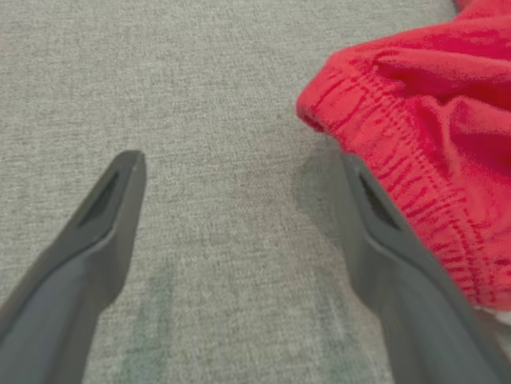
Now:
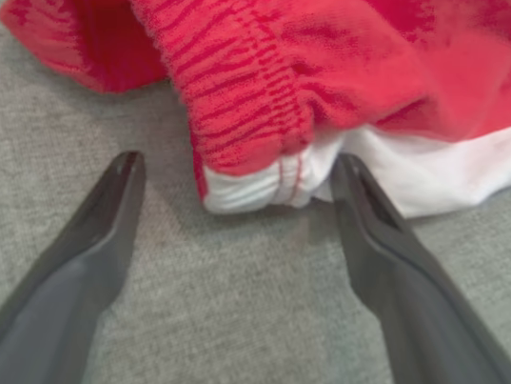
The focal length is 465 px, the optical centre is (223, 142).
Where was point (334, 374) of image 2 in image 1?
out of view
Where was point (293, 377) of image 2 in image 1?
out of view
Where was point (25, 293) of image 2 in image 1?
on the gripper
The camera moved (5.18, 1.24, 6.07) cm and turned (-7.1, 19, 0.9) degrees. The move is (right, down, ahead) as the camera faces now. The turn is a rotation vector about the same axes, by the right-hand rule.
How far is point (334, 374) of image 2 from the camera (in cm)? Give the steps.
Match in image 1: out of view, so can't triangulate
Estimated depth ≈ 9.3 cm
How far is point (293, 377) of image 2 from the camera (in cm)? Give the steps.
Match in image 1: out of view, so can't triangulate
Estimated depth ≈ 9.1 cm
